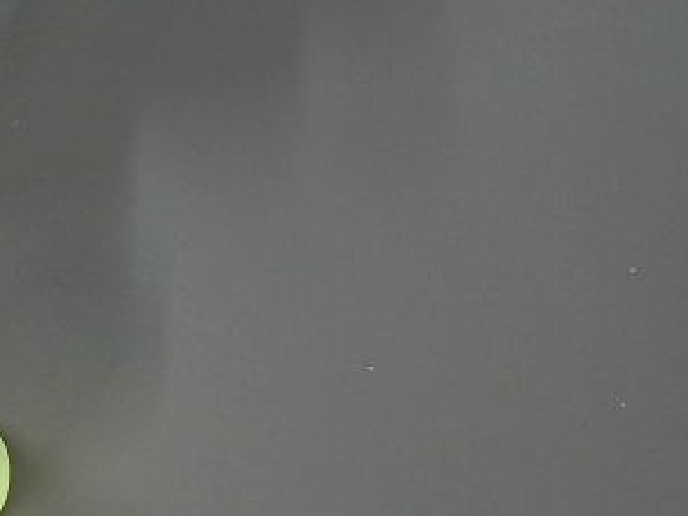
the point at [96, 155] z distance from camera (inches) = 16.1
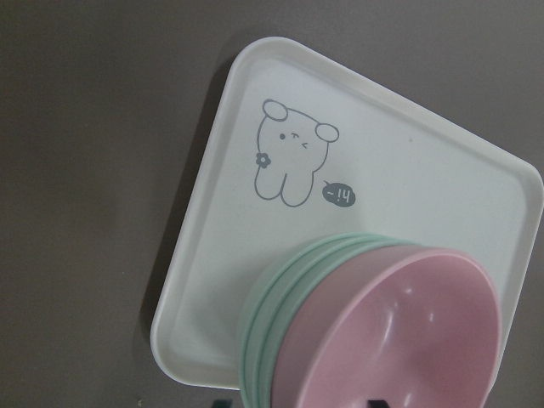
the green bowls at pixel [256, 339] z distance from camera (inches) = 8.8
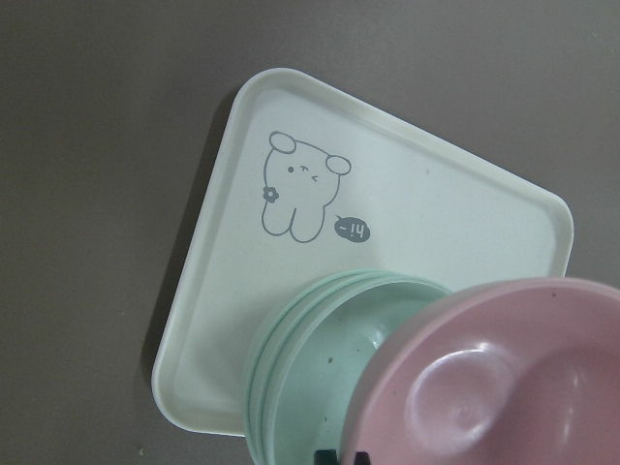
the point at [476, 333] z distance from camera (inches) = 7.9
